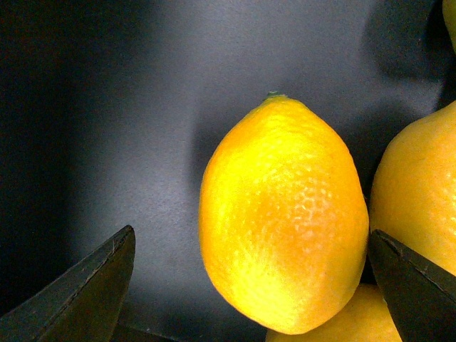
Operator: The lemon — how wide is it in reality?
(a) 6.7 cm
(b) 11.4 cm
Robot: a
